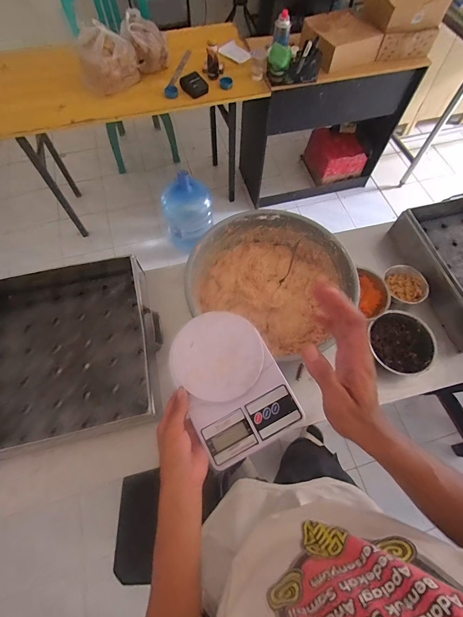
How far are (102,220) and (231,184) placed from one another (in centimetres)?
84.6

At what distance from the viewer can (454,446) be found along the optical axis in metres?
1.372

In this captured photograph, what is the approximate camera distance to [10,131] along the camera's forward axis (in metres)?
1.220

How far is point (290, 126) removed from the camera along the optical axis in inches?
57.59

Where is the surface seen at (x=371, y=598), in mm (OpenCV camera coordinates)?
(114, 236, 245)

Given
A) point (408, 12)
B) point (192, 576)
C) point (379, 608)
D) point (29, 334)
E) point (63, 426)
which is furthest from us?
point (408, 12)

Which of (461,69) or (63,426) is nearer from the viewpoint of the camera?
(63,426)

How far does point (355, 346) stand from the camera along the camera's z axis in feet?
0.990

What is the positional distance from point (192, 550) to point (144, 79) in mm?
1616

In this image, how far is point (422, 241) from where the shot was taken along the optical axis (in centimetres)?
79.7

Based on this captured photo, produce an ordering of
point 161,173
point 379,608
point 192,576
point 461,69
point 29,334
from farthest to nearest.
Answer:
point 161,173, point 461,69, point 29,334, point 192,576, point 379,608

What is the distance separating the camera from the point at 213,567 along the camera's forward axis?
1.475ft

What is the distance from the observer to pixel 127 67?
1248 mm

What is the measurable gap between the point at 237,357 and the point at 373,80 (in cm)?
163.4

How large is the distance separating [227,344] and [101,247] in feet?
5.321

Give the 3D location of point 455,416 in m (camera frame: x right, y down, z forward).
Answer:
(0.974, 0.469, 1.315)

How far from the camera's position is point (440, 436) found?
4.716 ft

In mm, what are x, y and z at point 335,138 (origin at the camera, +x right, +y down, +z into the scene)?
(628, -1029, 1825)

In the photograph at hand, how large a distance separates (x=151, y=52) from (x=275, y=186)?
1049 millimetres

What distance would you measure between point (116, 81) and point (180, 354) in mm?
1322

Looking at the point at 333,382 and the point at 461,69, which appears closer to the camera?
the point at 333,382

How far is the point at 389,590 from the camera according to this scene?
24.8 cm

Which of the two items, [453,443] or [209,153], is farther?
[209,153]
